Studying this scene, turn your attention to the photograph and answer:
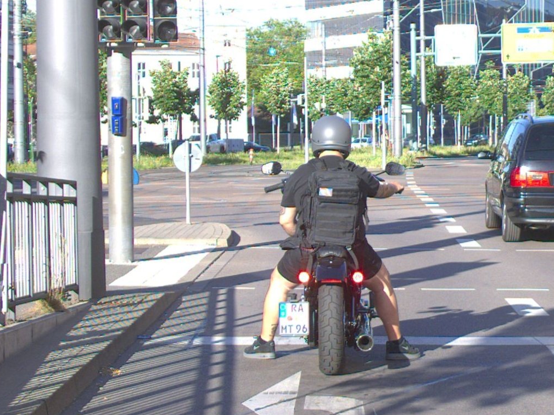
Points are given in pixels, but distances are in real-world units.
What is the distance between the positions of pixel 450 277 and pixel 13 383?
9073 millimetres

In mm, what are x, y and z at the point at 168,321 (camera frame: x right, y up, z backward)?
(-837, -879, -14693)

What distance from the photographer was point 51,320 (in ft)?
40.8

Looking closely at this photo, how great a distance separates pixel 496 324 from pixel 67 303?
3315 millimetres

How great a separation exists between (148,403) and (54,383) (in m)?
0.53

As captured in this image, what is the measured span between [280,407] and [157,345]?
2.91m

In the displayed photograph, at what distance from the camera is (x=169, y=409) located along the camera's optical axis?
1019 cm

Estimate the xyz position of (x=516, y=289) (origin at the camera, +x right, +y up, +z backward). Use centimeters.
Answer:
(226, -77, -1773)

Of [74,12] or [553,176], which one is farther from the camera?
[553,176]

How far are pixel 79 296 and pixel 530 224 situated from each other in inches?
465

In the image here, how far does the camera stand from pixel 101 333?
41.2 feet

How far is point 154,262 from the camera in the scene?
20.5m

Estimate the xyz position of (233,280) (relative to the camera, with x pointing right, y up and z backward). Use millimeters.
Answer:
(-430, -708, -18489)

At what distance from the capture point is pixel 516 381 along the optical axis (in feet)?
37.3

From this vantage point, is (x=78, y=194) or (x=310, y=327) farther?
(x=78, y=194)

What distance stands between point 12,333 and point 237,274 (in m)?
7.74

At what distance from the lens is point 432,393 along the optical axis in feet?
35.4

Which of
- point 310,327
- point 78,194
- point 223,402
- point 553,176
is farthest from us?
point 553,176

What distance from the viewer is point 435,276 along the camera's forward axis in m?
19.0

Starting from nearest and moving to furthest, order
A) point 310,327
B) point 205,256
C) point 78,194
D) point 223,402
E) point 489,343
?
point 223,402 < point 310,327 < point 489,343 < point 78,194 < point 205,256

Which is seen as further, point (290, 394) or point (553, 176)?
point (553, 176)

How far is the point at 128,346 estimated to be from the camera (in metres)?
12.4

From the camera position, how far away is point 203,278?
18.4m
